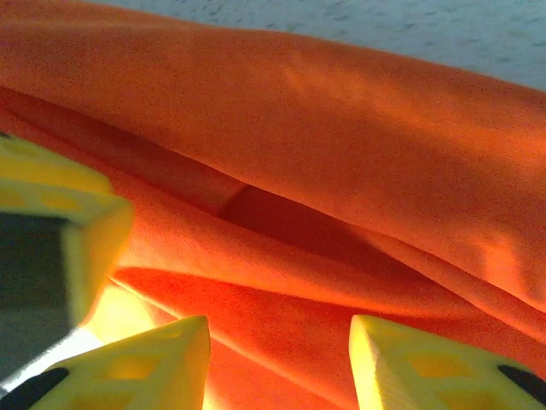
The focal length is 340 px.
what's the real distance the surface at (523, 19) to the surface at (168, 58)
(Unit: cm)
15.4cm

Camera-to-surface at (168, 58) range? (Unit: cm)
14.2cm

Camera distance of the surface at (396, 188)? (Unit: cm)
14.4cm

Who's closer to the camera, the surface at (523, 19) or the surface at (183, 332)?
the surface at (183, 332)

